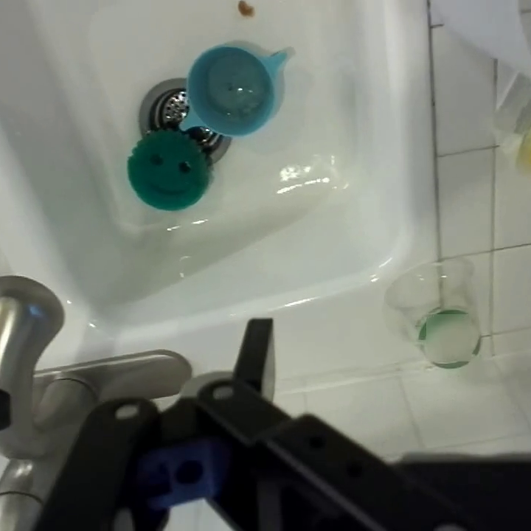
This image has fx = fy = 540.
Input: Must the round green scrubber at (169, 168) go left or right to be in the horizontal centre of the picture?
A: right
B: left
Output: A
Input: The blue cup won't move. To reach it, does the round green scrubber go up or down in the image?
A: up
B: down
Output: A
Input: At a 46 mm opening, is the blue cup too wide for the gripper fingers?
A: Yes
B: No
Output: A
